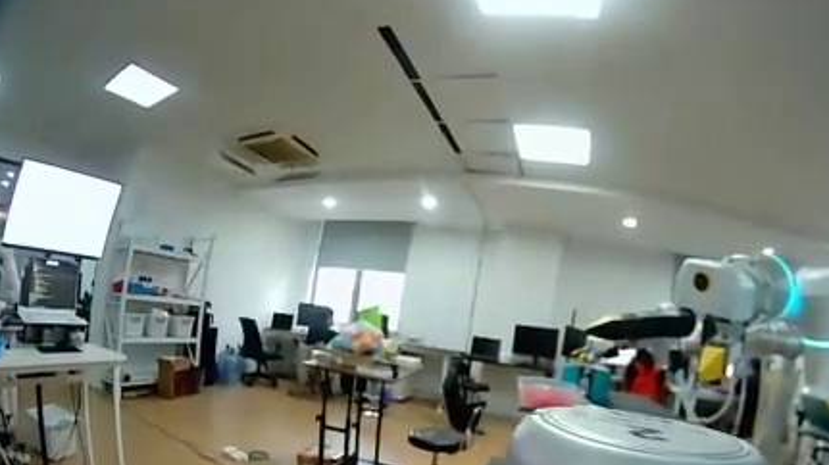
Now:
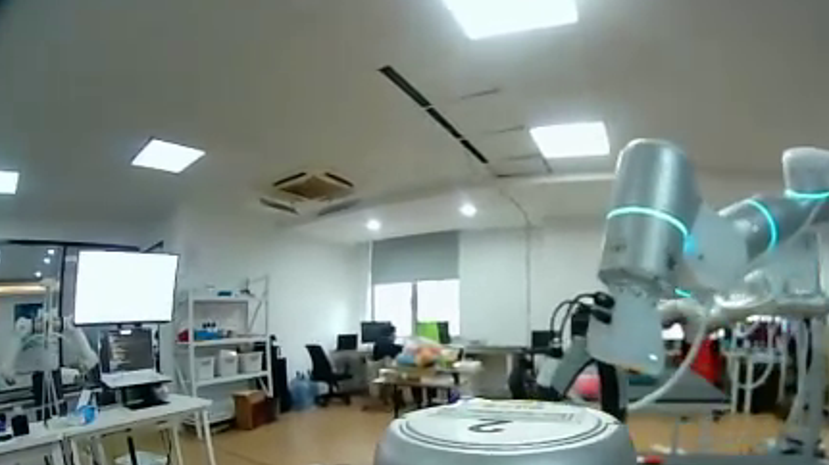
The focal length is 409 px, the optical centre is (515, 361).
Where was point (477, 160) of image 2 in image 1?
[451, 149]
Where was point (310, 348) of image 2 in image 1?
[244, 321]
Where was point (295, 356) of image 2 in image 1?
[227, 327]
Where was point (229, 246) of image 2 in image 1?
[181, 199]
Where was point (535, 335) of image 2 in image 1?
[476, 341]
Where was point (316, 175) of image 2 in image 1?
[284, 137]
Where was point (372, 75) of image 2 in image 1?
[369, 36]
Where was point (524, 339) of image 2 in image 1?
[463, 343]
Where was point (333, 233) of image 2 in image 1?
[288, 204]
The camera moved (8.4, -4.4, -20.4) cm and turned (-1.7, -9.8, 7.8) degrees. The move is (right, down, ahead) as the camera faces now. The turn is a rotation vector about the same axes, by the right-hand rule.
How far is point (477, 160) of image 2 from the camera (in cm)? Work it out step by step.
Same point in image 1: (451, 149)
Lens distortion: too large to triangulate
Estimated depth: about 347.7 cm
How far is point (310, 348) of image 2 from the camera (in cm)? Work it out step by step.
Same point in image 1: (244, 321)
Lens distortion: too large to triangulate
Estimated depth: about 487.3 cm
